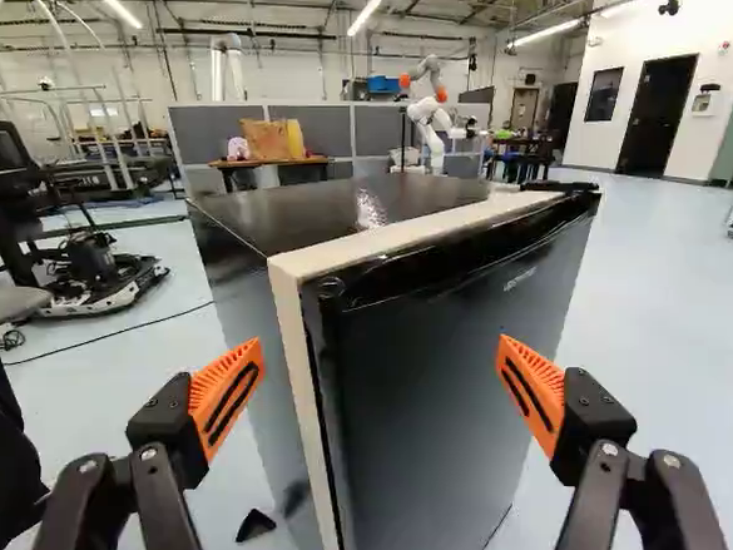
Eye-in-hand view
Work out how far the pale strip located at (307, 429) is from the camera's viewpoint. (Unit: metres)
0.28

From where this photo was taken, how far away is the surface at (50, 372), in metres?
1.30

From this vantage point, how far off is the surface at (660, 335), in metres?
1.35

Report the depth value at the surface at (719, 222). (Unit: metres)
3.03

Using depth, how far is the surface at (660, 335) from the pale strip located at (307, 429), in metres?
1.84

